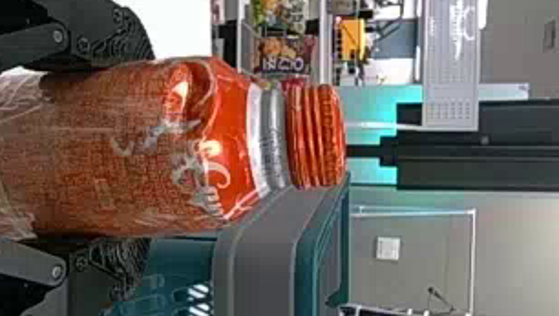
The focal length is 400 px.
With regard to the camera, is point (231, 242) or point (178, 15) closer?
point (231, 242)

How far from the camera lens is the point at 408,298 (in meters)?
2.209

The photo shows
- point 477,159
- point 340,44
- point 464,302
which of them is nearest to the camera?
point 477,159

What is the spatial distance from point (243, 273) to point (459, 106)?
1.365 m

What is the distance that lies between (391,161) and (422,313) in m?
1.193

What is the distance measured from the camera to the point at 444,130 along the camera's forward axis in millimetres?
1408

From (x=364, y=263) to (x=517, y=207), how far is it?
0.875 meters

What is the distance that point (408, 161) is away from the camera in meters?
1.440

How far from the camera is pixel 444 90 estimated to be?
54.89 inches

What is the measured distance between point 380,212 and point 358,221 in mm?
146

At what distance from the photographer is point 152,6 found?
528 millimetres

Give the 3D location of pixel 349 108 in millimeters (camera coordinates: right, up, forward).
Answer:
(384, 268, 2137)

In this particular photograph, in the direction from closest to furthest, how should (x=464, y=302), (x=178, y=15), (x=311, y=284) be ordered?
(x=311, y=284) → (x=178, y=15) → (x=464, y=302)

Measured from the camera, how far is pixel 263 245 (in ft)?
0.747

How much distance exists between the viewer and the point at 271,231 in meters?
0.245

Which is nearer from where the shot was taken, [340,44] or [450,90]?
[450,90]

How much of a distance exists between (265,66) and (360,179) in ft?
3.394

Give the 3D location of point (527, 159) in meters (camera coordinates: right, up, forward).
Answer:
(0.863, -0.007, 1.335)

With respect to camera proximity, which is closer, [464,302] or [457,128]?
[457,128]

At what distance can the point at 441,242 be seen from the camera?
2.145 m

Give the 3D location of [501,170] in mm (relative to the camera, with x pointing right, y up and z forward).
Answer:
(813, -47, 1409)

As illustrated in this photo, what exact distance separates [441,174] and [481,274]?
3.251ft

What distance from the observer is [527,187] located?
1439 mm
